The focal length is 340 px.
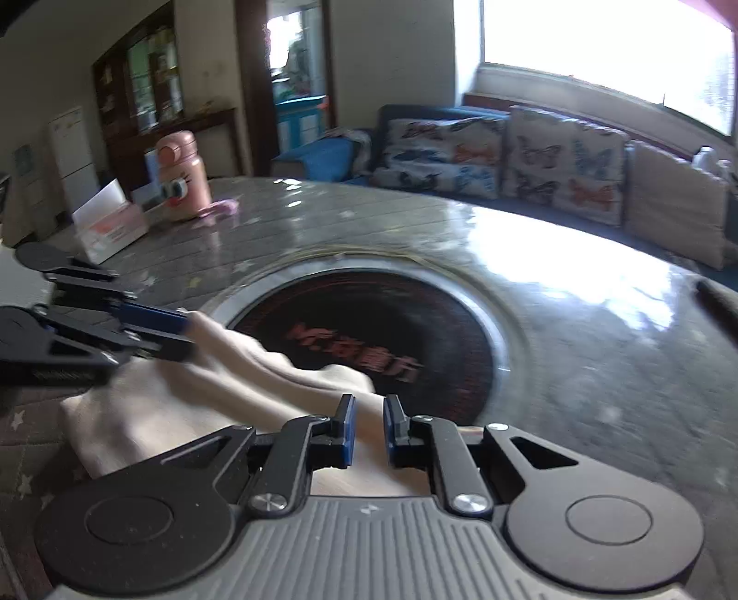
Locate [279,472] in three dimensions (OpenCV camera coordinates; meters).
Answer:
(-0.019, 0.031, 0.063)

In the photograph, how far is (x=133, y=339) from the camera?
16.7 cm

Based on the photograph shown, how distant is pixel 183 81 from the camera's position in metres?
2.215

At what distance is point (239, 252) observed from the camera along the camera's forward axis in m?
0.398

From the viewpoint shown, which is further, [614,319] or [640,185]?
[640,185]

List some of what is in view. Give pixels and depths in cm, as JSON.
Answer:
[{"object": "pink bottle", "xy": [182, 177], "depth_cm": 46.1}, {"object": "tissue box", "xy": [113, 226], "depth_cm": 42.0}]

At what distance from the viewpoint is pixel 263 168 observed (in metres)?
2.575

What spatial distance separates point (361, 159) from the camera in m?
1.606

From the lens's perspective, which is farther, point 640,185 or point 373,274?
point 640,185

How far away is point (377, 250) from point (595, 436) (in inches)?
11.52

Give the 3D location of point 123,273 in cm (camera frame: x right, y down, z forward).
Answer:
(-34.4, -6.4, 38.4)

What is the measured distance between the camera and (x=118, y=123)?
294.5cm

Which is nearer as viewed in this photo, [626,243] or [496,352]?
[496,352]

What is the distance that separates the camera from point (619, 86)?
1475 millimetres

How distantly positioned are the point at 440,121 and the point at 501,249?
1.470 metres

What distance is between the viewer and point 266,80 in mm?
2152

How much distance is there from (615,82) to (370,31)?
171.9 cm

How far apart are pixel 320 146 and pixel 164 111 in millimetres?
1949
